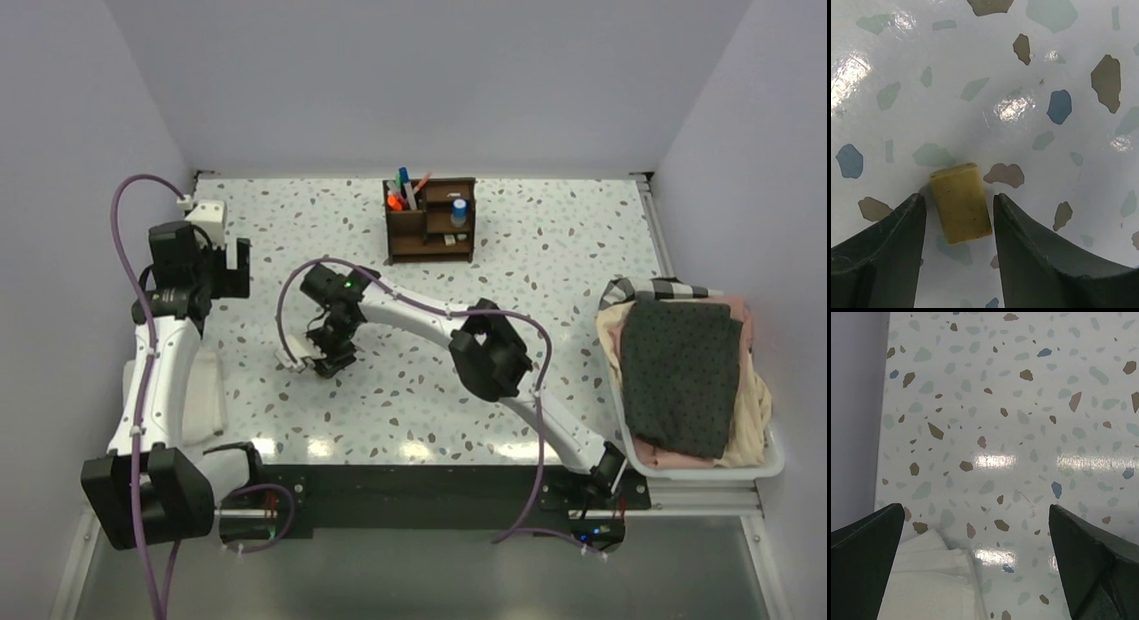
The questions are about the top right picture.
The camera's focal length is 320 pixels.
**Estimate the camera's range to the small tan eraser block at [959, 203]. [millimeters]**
Close to 140mm.

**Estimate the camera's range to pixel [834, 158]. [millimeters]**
Close to 141mm.

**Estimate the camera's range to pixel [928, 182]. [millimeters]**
Close to 150mm.

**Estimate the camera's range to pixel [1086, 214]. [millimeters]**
Close to 165mm.

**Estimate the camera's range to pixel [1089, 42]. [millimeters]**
Close to 153mm.

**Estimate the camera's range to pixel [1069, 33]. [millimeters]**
Close to 151mm.

